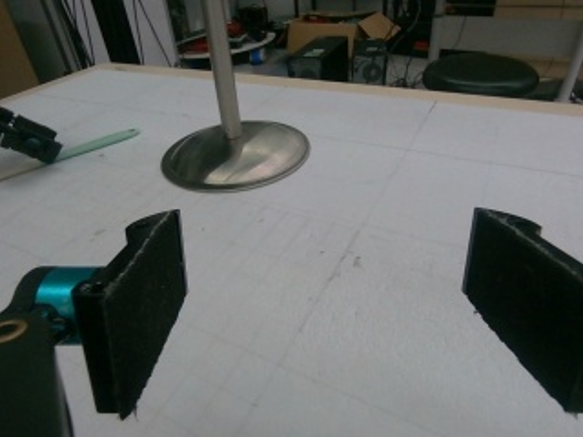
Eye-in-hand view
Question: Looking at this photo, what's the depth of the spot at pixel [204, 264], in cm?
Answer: 26.9 centimetres

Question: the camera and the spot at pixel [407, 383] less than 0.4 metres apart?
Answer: yep

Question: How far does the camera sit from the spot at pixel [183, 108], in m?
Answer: 0.516 metres

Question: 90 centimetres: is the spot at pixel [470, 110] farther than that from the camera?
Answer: nope

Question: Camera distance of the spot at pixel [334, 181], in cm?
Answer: 34.3 centimetres

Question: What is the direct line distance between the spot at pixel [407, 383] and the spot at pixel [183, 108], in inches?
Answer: 17.4 inches

